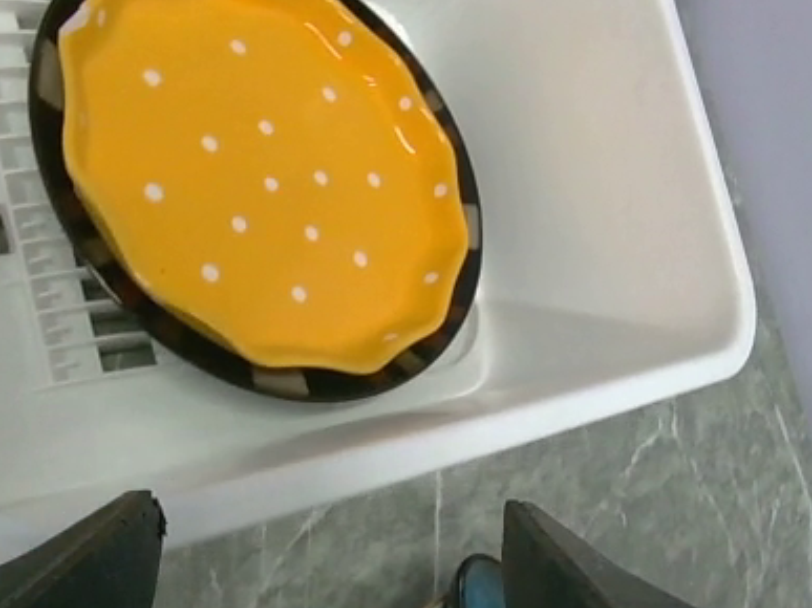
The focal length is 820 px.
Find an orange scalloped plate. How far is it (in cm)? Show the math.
Position in the image: (252, 152)
Endpoints: (84, 3), (440, 326)
Apparent span = sqrt((440 - 84)^2 + (326 - 3)^2) = 481 px
Actual span ≈ 19.1 cm
Depth = focal length * actual span / apparent span = 820 * 19.1 / 481 = 32.6 cm
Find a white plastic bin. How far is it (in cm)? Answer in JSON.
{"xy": [620, 309], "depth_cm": 40.1}
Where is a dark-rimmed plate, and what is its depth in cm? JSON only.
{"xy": [441, 319], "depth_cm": 37.2}
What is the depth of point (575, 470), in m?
0.522
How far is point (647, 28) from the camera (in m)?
0.367
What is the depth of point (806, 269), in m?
0.702
